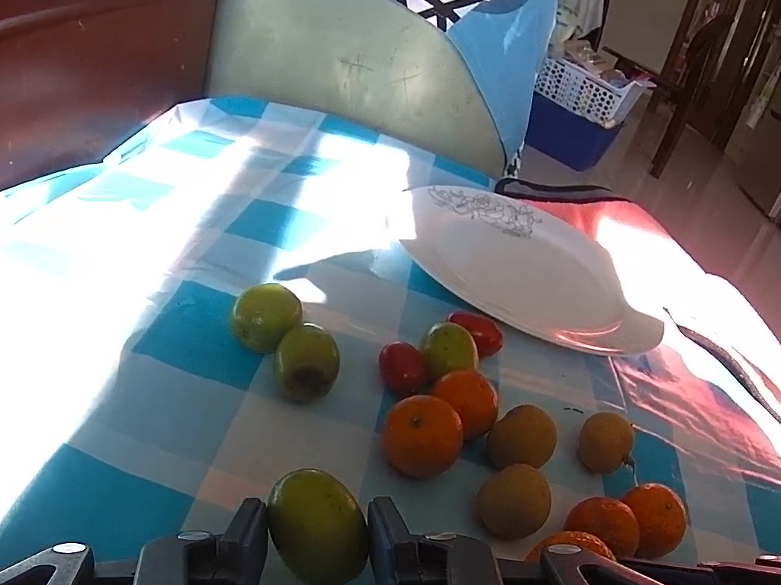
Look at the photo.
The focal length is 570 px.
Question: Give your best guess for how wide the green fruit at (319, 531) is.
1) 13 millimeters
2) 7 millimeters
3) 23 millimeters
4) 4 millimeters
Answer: 3

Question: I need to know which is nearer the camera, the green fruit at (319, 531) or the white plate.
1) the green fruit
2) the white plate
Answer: 1

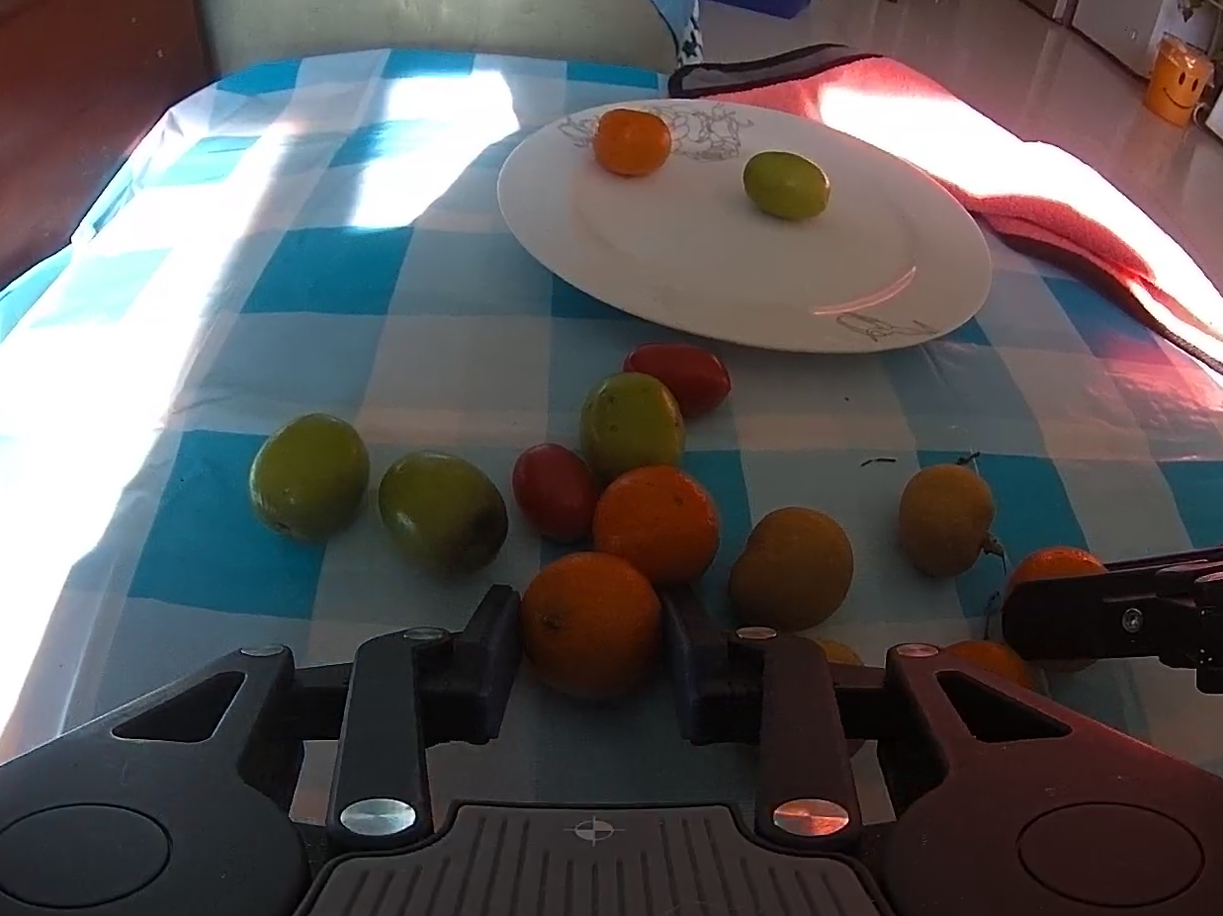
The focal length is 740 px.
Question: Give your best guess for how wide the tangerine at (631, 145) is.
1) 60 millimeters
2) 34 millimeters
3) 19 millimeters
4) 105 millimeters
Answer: 2

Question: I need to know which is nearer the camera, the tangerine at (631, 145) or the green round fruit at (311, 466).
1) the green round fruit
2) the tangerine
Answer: 1

